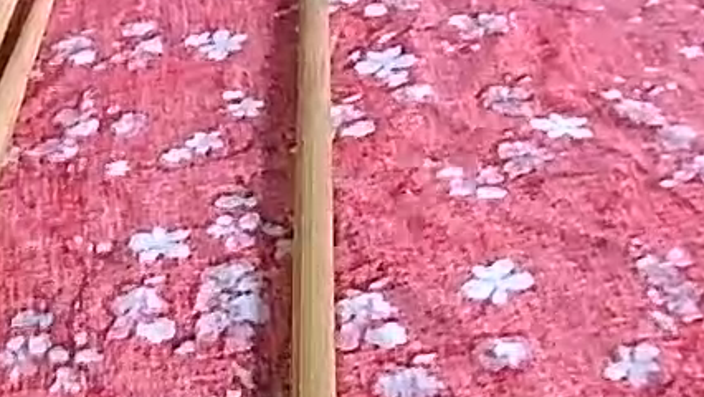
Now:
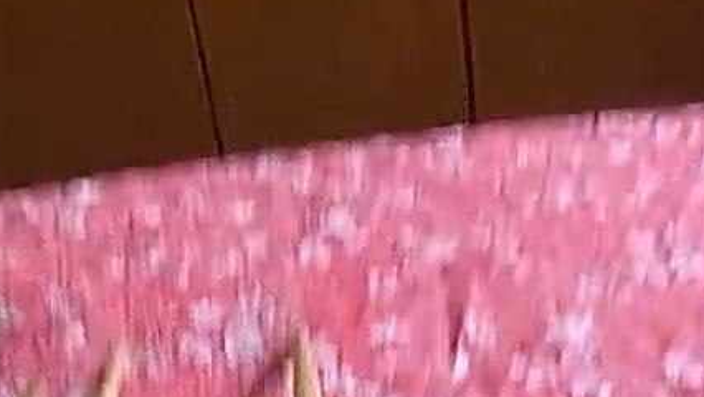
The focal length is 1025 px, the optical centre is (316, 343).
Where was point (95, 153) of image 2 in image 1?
out of view
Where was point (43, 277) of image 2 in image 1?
out of view
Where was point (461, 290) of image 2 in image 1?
out of view
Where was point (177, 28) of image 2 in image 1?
out of view
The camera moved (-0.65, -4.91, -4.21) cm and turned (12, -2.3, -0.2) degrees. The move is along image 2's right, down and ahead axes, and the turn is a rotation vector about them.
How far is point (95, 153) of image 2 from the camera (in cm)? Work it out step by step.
Same point in image 1: out of view, so can't triangulate
Depth by eye: about 143.8 cm
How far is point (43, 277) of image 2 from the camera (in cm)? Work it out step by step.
Same point in image 1: out of view, so can't triangulate
Depth by eye: about 34.7 cm
